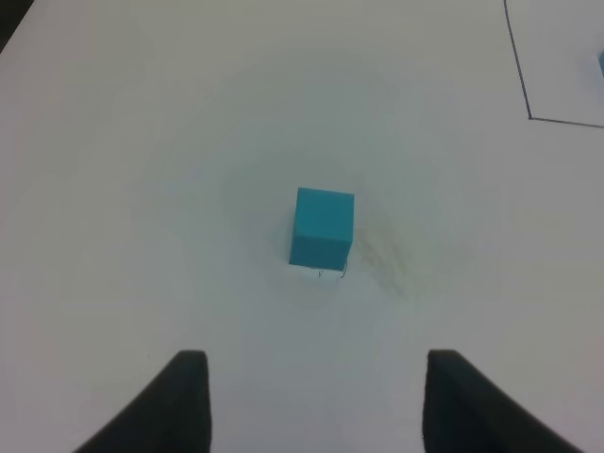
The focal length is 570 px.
Measured end to end, the blue cube at (322, 228) is approximately 5.8 centimetres.
A gripper closing on the blue cube at (322, 228) needs an opening of about 3.8 centimetres.
